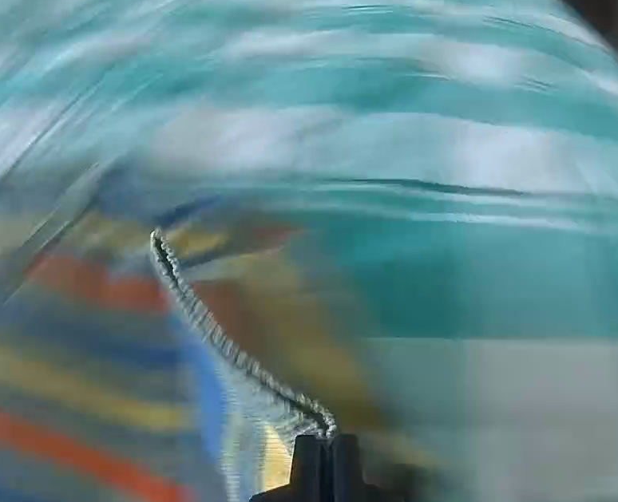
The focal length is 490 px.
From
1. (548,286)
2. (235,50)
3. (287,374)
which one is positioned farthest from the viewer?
(235,50)

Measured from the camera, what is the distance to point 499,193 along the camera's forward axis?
26.6cm

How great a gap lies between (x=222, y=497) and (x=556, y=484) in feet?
0.416

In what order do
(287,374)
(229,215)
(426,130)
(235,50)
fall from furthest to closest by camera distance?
(235,50), (426,130), (229,215), (287,374)

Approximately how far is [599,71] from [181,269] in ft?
1.468

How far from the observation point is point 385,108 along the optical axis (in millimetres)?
330

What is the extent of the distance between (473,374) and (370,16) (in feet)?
1.386

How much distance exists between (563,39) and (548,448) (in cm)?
48.3

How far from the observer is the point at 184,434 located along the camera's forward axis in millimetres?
173

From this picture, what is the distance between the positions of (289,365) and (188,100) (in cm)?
22.8

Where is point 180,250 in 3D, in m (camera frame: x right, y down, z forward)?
(-0.062, -0.001, 0.235)

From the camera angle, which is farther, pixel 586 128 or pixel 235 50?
pixel 235 50

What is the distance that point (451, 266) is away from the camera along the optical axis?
0.231 m

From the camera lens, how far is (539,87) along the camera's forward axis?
0.369 metres

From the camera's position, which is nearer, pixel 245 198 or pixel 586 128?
pixel 245 198

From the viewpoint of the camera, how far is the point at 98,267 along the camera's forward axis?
0.228 metres

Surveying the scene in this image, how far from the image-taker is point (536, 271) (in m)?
0.226

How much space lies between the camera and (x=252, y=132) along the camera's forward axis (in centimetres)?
30.8

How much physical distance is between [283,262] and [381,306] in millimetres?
50

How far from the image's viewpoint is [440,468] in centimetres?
16.5

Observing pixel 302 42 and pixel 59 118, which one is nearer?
pixel 59 118

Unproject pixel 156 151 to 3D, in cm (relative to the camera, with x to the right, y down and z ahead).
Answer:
(-9.4, -6.3, 29.2)

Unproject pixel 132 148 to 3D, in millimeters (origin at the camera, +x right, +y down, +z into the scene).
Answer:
(-110, -67, 293)
